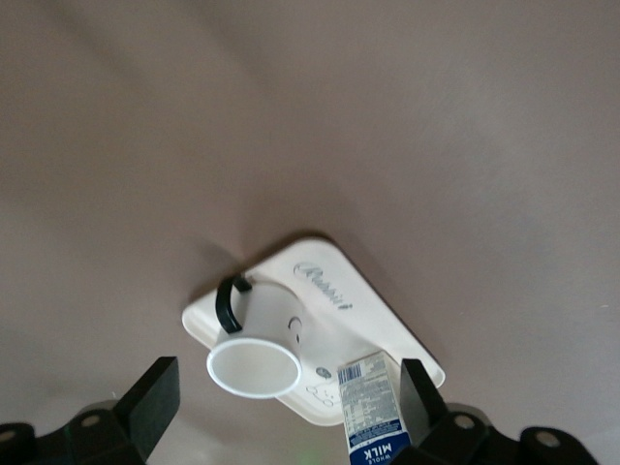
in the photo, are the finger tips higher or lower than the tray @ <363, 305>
lower

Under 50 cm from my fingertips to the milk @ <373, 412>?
yep

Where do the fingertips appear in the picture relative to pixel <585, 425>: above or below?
above

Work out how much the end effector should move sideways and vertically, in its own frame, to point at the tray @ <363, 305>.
6.9 cm to the right, 4.1 cm down

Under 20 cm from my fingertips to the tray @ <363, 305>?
nope

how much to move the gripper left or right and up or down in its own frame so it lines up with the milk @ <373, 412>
7.8 cm to the right, 15.9 cm down

